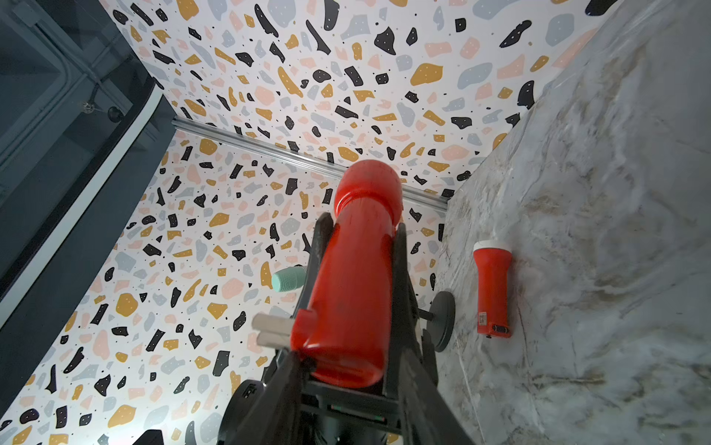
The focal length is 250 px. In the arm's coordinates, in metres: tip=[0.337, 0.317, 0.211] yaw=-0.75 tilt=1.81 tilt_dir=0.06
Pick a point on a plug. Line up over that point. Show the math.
Plug: pixel (271, 329)
Where the gripper would land: (351, 363)
Offset right in the picture ≈ -0.001 m
Offset up in the picture ≈ 0.004 m
Picture right, in the arm's axes = (cos(yaw), sin(yaw)) = (cos(-0.75), sin(-0.75)) = (0.732, -0.682)
Picture up, in the arm's axes = (-sin(yaw), cos(yaw)) = (0.682, 0.732)
Move = offset right × picture right + offset up × picture up = -0.001 × (0.732, -0.682) + 0.004 × (0.682, 0.732) = (0.002, 0.004) m
Target = tip + move = (0.337, 0.317) + (0.002, 0.004) = (0.339, 0.321) m
Distance to move = √(0.002² + 0.004²) = 0.004 m
Already lined up (within 0.02 m)? 0.004 < 0.02, so yes
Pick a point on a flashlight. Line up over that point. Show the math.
Flashlight: pixel (354, 269)
Where the gripper would land: (351, 363)
Offset right in the picture ≈ 0.032 m
Offset up in the picture ≈ 0.002 m
Picture right, in the arm's axes = (cos(yaw), sin(yaw)) = (cos(-0.75), sin(-0.75)) = (0.732, -0.682)
Picture up, in the arm's axes = (-sin(yaw), cos(yaw)) = (0.682, 0.732)
Move = offset right × picture right + offset up × picture up = 0.032 × (0.732, -0.682) + 0.002 × (0.682, 0.732) = (0.025, -0.020) m
Target = tip + move = (0.337, 0.317) + (0.025, -0.020) = (0.362, 0.297) m
Distance to move = √(0.025² + (-0.020)²) = 0.032 m
Already lined up (within 0.02 m)? 0.032 ≥ 0.02, so no
